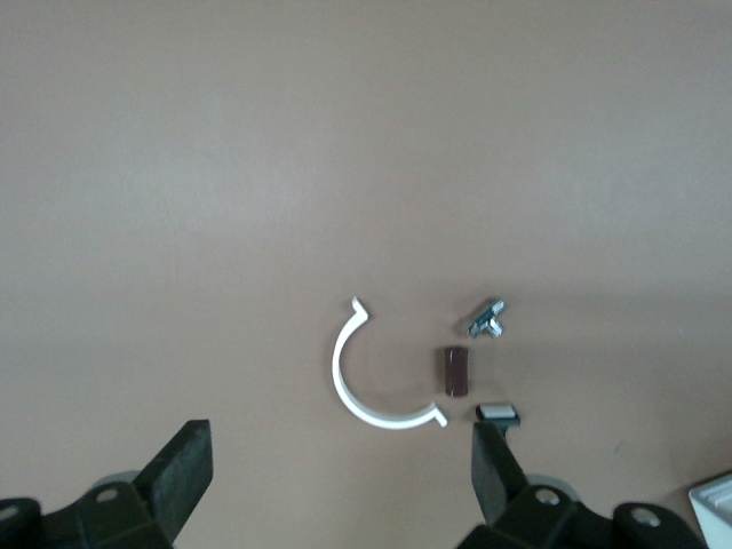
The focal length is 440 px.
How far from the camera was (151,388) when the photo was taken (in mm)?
587

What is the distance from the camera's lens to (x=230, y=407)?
590 millimetres

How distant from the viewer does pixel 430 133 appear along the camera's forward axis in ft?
1.812

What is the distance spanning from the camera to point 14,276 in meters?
0.569

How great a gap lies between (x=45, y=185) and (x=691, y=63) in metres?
0.824

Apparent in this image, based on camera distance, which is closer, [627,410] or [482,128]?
[482,128]

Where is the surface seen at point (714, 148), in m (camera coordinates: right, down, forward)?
(0.437, -0.166, 0.557)

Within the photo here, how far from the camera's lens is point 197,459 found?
140 mm

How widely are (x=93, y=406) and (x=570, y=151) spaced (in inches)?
27.85

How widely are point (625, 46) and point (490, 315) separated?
14.62 inches

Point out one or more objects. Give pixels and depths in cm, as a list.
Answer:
- white curved clip (392,422): 58.0 cm

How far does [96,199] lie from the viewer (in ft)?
1.835

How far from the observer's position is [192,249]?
0.567m

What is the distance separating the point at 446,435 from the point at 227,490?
30.9cm

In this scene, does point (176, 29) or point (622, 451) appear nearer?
point (176, 29)

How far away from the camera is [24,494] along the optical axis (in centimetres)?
60.1

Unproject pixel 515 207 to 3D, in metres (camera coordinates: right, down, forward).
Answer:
(0.185, -0.091, 0.563)
